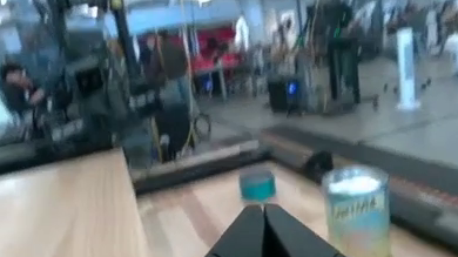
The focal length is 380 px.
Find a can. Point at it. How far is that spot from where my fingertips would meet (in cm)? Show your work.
Where the fingertips would meet: at (261, 220), depth ≈ 10.9 cm
Can: at (355, 184), depth ≈ 41.0 cm
Forward = object depth − fingertip depth = 41.0 − 10.9 = 30.1 cm
Right of the fingertips ≈ 13.0 cm
Down from the fingertips ≈ 1.3 cm
Distance = √(forward² + right² + down²) = √(30.1² + 13.0² + 1.3²) = 32.8 cm
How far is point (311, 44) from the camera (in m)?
4.780
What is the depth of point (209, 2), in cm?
453.5
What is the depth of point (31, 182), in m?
0.455
